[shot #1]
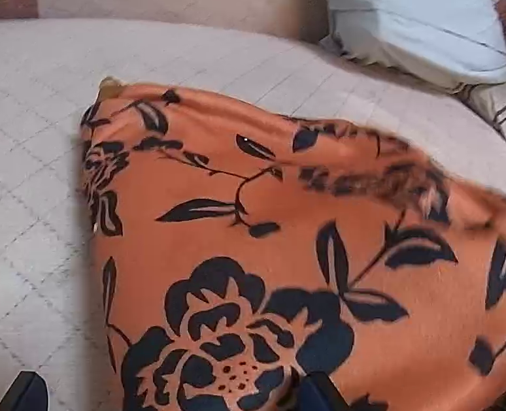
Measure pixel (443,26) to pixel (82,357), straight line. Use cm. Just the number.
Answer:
57
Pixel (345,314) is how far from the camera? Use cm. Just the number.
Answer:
13
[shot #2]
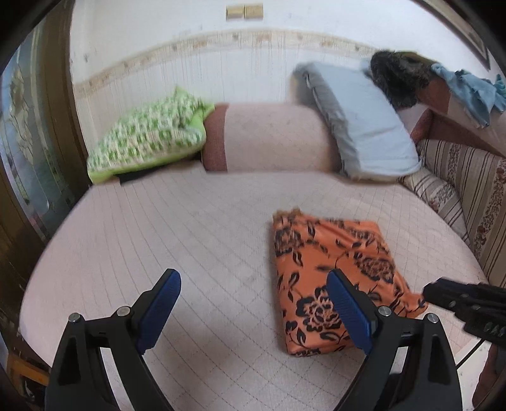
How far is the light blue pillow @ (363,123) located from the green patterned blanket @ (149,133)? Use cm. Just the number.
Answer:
68
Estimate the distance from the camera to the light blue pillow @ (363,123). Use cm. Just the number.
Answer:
50
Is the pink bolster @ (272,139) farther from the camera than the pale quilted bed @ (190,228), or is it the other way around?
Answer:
pink bolster
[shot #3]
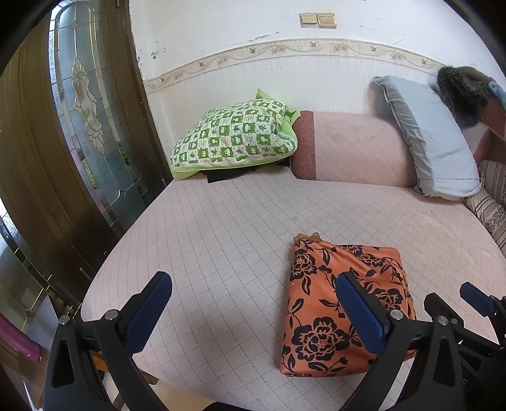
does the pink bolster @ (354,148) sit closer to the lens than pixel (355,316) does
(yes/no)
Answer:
no
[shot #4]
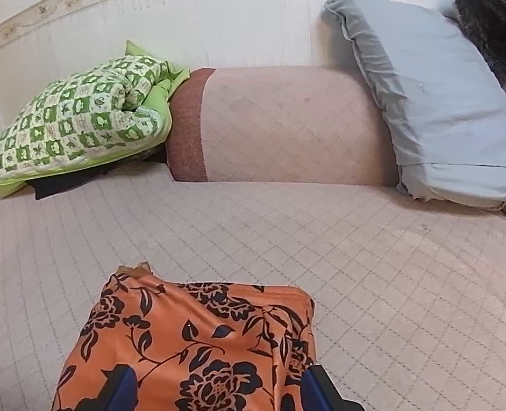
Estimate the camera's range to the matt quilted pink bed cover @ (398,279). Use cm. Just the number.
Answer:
42
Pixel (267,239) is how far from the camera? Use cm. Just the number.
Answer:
50
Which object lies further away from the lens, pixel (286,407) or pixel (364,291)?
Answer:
pixel (364,291)
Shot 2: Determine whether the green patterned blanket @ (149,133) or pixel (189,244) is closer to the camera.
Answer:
pixel (189,244)
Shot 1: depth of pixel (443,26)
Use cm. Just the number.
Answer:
47
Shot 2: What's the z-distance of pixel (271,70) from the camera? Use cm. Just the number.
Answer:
70
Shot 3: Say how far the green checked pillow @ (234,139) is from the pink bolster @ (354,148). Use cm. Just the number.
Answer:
42
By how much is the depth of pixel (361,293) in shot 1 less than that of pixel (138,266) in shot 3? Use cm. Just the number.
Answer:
32
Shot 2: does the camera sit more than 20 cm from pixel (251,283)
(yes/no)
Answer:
yes
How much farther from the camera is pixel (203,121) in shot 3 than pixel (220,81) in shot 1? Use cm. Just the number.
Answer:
31
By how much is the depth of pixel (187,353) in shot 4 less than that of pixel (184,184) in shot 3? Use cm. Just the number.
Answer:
53
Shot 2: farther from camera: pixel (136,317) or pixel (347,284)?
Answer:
pixel (347,284)
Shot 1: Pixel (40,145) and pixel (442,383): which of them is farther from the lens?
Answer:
pixel (40,145)
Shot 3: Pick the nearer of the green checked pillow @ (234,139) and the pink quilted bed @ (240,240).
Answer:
pink quilted bed
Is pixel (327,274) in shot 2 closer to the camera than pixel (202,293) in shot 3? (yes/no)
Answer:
yes
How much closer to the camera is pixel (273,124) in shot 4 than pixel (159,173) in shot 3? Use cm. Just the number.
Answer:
48
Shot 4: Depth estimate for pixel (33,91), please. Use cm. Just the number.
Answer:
96
